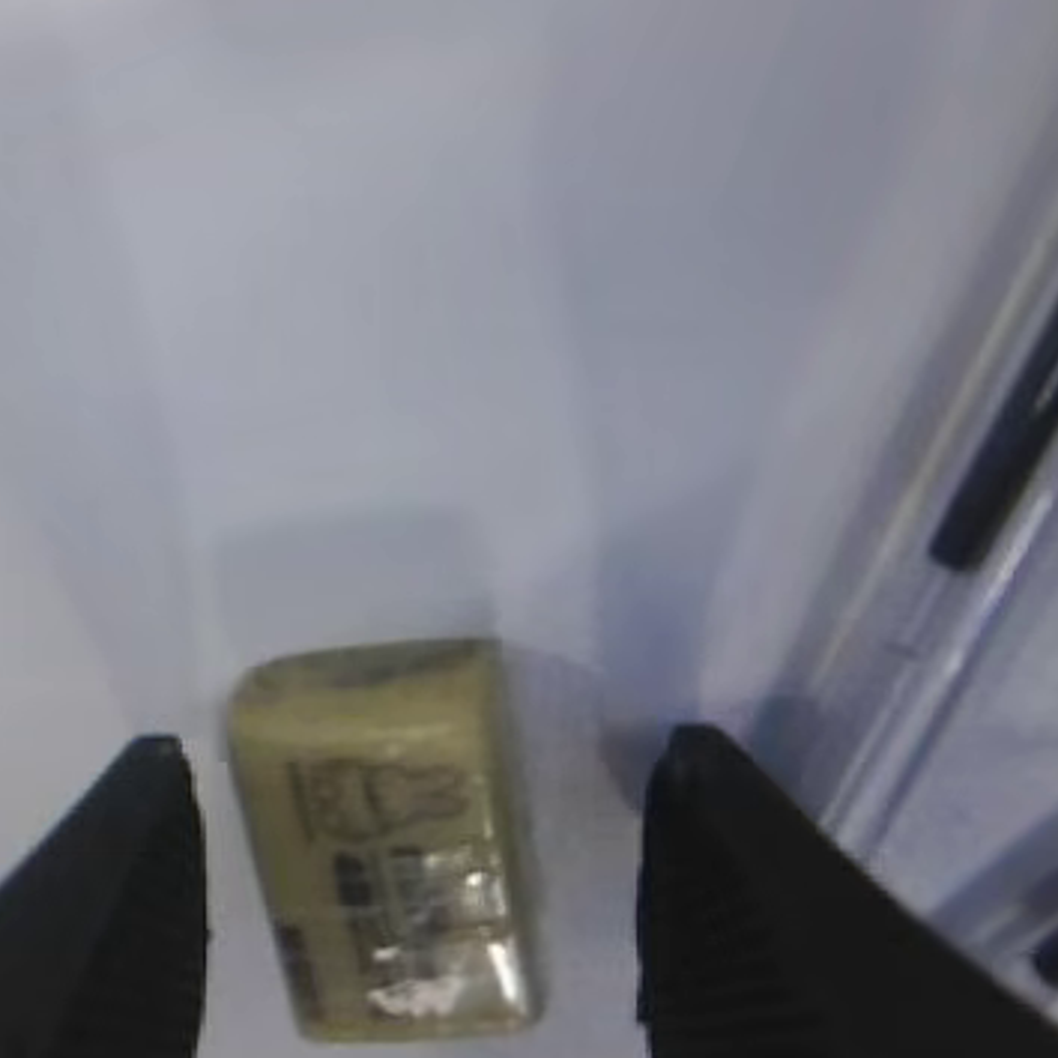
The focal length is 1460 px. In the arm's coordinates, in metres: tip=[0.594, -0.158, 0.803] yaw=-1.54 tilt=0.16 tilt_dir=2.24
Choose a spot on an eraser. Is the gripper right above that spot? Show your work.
Eraser: at (384, 832)
Going straight down, the gripper lands at: (410, 774)
Offset right in the picture ≈ -0.002 m
Offset up in the picture ≈ -0.003 m
Picture right, in the arm's axes = (cos(yaw), sin(yaw)) = (cos(-1.54), sin(-1.54)) = (0.031, -1.000)
Picture up, in the arm's axes = (-sin(yaw), cos(yaw)) = (1.000, 0.031)
Move = offset right · picture right + offset up · picture up = -0.002 · (0.031, -1.000) + (-0.003) · (1.000, 0.031) = (-0.003, 0.002) m
Target = tip + move = (0.594, -0.158) + (-0.003, 0.002) = (0.591, -0.156) m
Distance to move = √((-0.003)² + 0.002²) = 0.004 m
Lined up (within 0.02 m)? 0.004 < 0.02, so yes
